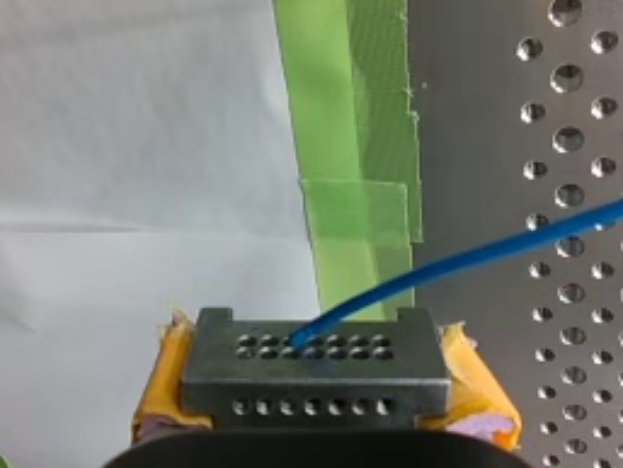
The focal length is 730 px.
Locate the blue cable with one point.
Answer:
[570,224]

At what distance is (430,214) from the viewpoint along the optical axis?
260mm

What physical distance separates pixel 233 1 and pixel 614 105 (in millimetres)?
122

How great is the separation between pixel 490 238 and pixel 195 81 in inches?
4.68

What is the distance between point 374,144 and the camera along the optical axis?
0.25m

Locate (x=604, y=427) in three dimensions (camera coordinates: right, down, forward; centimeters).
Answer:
(12.0, 7.9, 30.0)

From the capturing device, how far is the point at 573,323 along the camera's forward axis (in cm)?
26.9

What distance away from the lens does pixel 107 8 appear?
0.849 feet

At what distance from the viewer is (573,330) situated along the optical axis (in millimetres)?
275

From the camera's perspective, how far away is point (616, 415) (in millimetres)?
288

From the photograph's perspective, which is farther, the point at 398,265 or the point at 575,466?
the point at 575,466

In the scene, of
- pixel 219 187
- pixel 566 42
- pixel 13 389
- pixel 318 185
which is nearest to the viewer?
pixel 566 42

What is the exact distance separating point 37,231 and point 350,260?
0.16m

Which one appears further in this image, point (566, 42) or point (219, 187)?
point (219, 187)

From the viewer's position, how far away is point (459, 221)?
0.26 m

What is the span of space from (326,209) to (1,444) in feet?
1.04

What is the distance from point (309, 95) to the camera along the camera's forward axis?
0.25 meters

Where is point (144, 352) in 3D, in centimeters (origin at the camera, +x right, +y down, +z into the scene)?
(-8.4, 6.0, 36.6)
